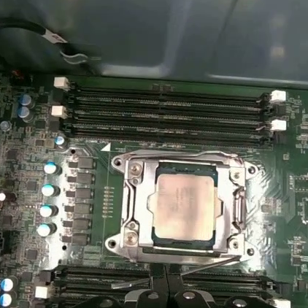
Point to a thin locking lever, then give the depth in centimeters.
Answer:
[212, 266], 19.1 centimeters

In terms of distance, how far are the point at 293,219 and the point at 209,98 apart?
104 mm

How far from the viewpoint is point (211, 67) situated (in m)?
0.198

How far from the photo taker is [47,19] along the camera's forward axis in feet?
0.517

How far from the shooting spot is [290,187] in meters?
0.205

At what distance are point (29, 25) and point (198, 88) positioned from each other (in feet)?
0.383

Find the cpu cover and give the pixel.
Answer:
(181, 162)

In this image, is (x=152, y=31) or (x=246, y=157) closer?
(x=152, y=31)

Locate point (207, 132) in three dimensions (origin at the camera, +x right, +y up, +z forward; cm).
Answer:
(3.8, 1.5, 20.9)

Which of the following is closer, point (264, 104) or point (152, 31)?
point (152, 31)

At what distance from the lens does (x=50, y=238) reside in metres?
0.191

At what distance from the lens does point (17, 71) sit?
0.639 ft

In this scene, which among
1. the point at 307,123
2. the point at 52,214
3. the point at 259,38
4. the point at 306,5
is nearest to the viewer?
the point at 306,5

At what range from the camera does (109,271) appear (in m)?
0.186

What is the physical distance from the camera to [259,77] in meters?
0.209

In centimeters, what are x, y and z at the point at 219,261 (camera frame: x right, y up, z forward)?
(4.4, -7.2, 19.2)

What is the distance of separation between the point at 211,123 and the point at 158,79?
50 millimetres

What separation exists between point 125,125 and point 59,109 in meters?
0.045

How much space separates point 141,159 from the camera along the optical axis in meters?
0.200
